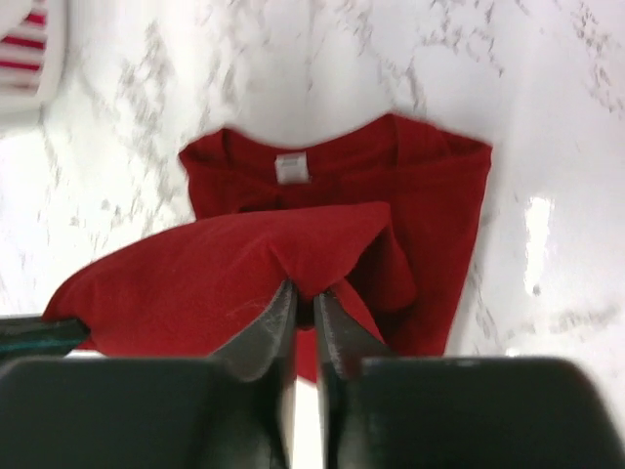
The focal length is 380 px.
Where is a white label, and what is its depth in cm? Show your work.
Position in the image: (291, 166)
Endpoints: (276, 170), (307, 167)
Size in pixels = sqrt((307 - 276)^2 + (170 - 167)^2) = 31 px
Real size: about 2.5 cm
Distance = focal length * real size / size in pixels = 380 * 2.5 / 31 = 30.6 cm
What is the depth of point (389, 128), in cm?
25.8
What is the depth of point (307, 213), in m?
0.17
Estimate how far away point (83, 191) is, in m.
0.42
